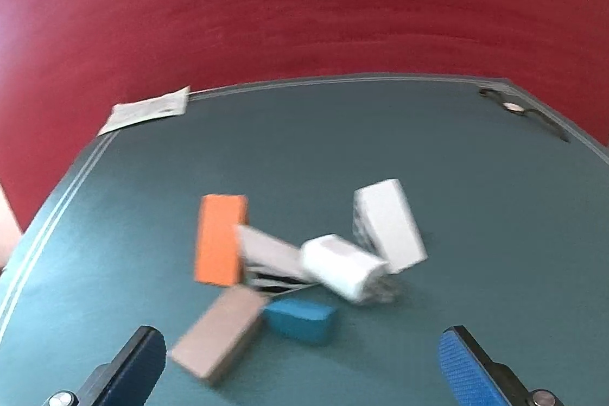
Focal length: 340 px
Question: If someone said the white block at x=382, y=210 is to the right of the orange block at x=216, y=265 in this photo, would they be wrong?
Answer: No

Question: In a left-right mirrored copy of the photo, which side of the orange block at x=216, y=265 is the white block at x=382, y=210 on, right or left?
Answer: Left

